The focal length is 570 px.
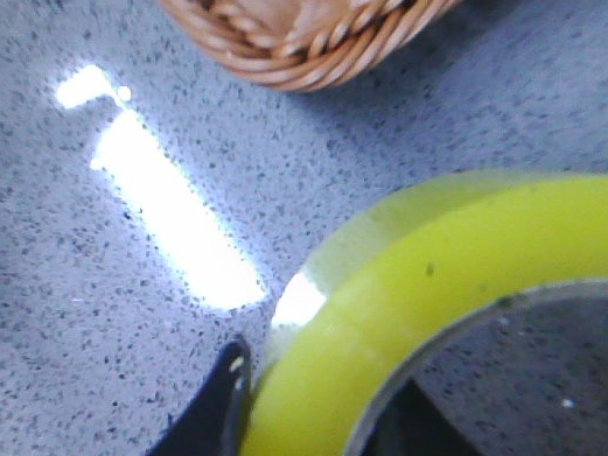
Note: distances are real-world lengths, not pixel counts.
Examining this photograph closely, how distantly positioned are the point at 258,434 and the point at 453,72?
0.161 meters

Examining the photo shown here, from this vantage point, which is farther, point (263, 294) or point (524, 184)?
point (263, 294)

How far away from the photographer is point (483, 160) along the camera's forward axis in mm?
202

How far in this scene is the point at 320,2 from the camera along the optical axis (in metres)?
0.155

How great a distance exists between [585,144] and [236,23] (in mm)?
129

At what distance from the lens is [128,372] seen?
0.208m

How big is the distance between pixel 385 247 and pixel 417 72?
14.5 cm

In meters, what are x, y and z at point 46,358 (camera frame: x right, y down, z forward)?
(-0.095, 0.048, 0.210)

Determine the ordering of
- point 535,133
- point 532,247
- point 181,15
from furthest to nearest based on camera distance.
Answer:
point 535,133 > point 181,15 > point 532,247

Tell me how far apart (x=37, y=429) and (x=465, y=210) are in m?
0.197

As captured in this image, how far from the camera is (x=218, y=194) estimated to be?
207 millimetres

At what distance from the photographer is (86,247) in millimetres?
210

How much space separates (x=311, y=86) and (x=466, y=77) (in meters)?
0.085

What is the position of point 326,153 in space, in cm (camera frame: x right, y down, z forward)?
(0.8, -2.7, 20.5)

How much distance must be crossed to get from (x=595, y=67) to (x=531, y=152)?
0.119 feet

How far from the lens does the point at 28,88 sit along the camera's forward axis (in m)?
0.212

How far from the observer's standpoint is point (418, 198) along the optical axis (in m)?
0.102

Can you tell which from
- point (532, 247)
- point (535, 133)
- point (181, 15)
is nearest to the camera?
point (532, 247)

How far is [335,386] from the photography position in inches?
3.00

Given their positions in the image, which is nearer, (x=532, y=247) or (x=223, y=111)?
(x=532, y=247)

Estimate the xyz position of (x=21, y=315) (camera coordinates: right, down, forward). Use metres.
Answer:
(-0.105, 0.033, 0.211)

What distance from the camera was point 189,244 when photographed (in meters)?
0.207

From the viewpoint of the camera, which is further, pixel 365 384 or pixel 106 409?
pixel 106 409
